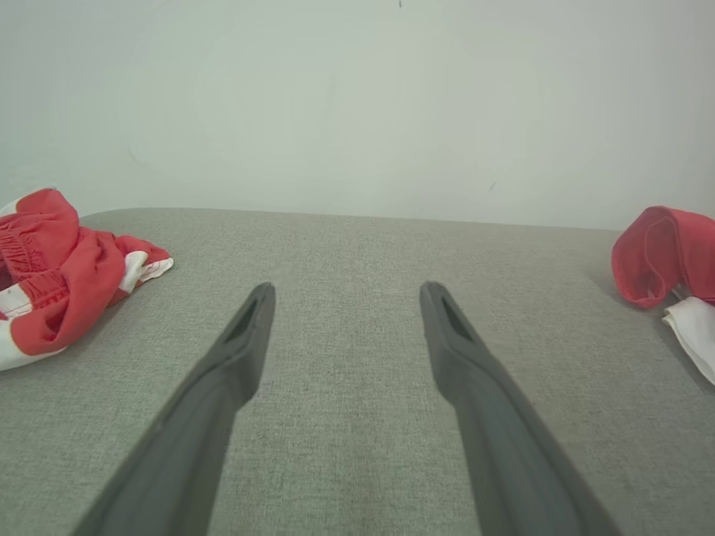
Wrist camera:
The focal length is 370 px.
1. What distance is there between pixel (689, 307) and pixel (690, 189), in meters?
approx. 0.499 m
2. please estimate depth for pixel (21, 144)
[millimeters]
approx. 577 mm
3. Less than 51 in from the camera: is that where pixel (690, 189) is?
yes
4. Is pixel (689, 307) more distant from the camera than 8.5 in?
yes
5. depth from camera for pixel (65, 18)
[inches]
approx. 19.7 in
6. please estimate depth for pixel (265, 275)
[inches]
approx. 12.3 in
